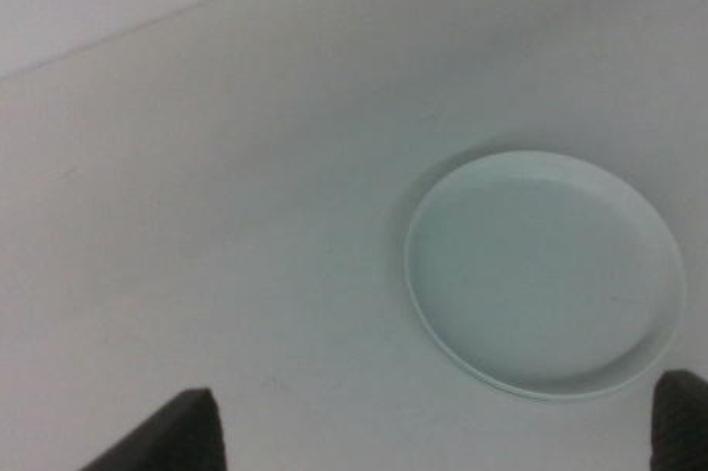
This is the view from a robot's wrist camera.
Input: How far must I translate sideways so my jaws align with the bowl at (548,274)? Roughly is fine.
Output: right by 0.09 m
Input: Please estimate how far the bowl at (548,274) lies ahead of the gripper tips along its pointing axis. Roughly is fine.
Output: about 0.35 m
